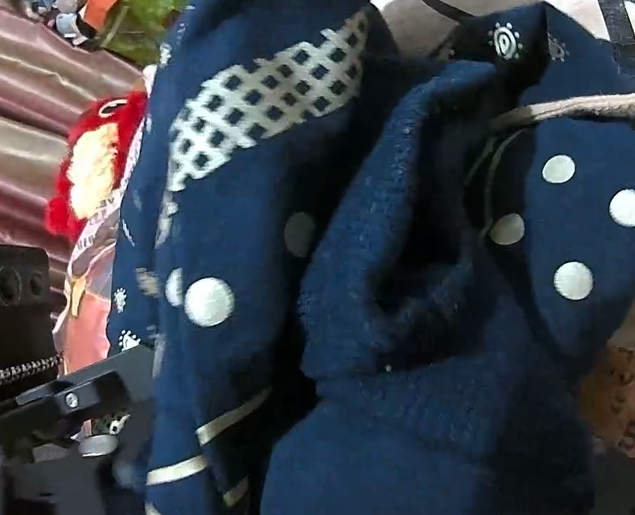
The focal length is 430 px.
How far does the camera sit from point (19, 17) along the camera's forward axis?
1280 mm

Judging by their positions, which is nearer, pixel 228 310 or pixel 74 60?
pixel 228 310

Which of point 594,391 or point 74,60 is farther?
point 74,60

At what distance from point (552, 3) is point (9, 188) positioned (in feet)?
5.948

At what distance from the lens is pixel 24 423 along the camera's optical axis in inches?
4.21

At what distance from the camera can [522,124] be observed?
0.289ft

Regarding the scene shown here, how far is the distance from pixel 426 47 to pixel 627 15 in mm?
67

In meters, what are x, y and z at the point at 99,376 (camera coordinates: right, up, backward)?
(-0.074, -0.040, -0.127)

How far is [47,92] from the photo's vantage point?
1.427 m

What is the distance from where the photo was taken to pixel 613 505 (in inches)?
1.94

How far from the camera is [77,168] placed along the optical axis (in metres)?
0.582

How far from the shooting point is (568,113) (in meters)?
0.082

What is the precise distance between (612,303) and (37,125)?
1.932 metres

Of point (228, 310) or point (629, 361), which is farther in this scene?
point (629, 361)

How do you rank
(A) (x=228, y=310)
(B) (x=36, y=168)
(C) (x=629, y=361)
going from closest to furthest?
(A) (x=228, y=310) < (C) (x=629, y=361) < (B) (x=36, y=168)

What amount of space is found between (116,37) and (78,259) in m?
1.336

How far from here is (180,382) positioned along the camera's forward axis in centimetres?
6.8

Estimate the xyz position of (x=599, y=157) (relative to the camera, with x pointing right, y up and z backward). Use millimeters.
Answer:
(60, 21, -76)

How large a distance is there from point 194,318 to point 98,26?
5.327ft

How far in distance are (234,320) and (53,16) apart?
200.9 centimetres

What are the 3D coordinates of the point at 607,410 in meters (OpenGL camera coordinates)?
(0.076, -0.042, -0.089)

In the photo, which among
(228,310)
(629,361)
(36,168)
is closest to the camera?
(228,310)

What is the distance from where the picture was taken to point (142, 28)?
50.59 inches
